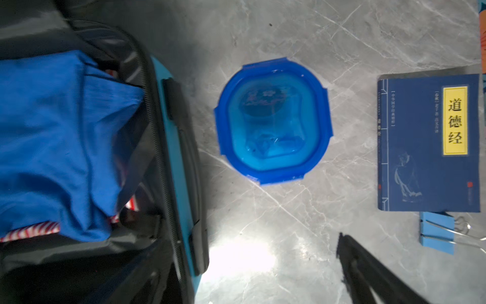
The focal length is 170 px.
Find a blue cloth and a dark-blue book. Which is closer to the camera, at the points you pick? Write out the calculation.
Blue cloth: pixel (66, 107), depth: about 19.1 cm
Dark-blue book: pixel (427, 109), depth: about 24.9 cm
Compare the depths: 19.1 < 24.9
Closer: blue cloth
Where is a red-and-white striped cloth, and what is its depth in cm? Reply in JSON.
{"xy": [54, 229], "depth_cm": 24.6}
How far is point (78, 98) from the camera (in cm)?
19.2
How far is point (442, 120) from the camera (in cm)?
24.7
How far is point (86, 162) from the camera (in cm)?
20.1
